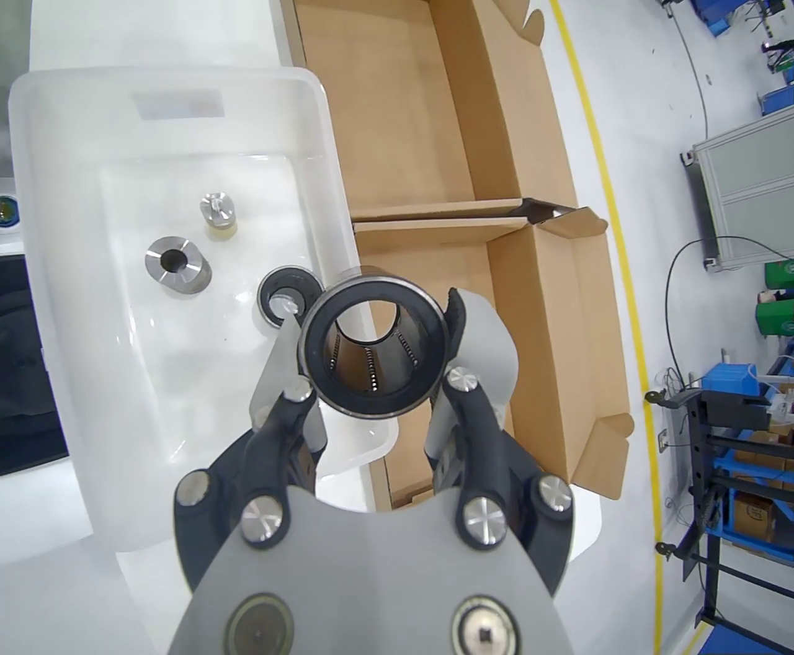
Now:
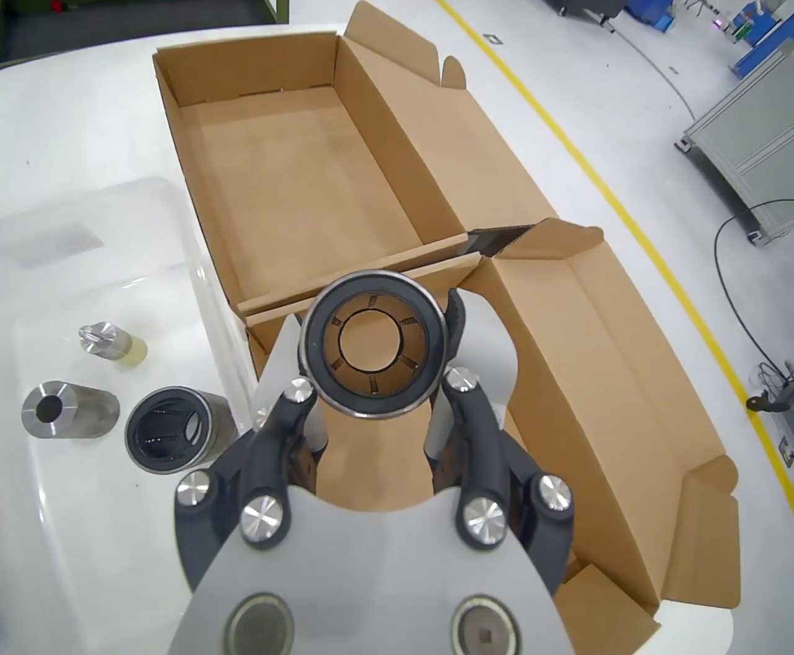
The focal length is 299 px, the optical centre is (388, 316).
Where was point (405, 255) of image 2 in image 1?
[475, 205]
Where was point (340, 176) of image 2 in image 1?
[420, 105]
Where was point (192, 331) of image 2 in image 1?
[278, 219]
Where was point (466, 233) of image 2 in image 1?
[521, 199]
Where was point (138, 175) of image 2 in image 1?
[229, 40]
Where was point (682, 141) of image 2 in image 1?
[688, 154]
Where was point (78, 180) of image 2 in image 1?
[164, 25]
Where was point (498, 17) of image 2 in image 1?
out of view
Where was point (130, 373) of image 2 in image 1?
[219, 244]
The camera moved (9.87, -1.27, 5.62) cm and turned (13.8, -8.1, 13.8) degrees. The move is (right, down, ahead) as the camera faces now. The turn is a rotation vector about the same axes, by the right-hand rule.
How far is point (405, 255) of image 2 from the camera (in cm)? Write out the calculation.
Match in image 1: (475, 205)
Lens distortion: small
Without the rotation = (475, 205) rotated by (-13.8, 8.1, -13.8) degrees = (495, 256)
Shift in x = 495 - 405 = 90 px
Pixels from centre = 495 - 388 = 107 px
Depth = (focal length * move right - pixels from centre * move ahead) / shift = (299 * 9.87 - 107 * 5.62) / 90 = (2951.13 - 601.34) / 90 = 2349.79 / 90 = 26.1 cm
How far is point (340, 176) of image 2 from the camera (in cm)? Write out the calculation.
Match in image 1: (420, 105)
Lens distortion: small
Without the rotation = (420, 105) rotated by (-13.8, 8.1, -13.8) degrees = (419, 190)
Shift in x = 419 - 340 = 79 px
Pixels from centre = 419 - 388 = 31 px
Depth = (focal length * move right - pixels from centre * move ahead) / shift = (299 * 9.87 - 31 * 5.62) / 79 = (2951.13 - 174.22) / 79 = 2776.91 / 79 = 35.2 cm
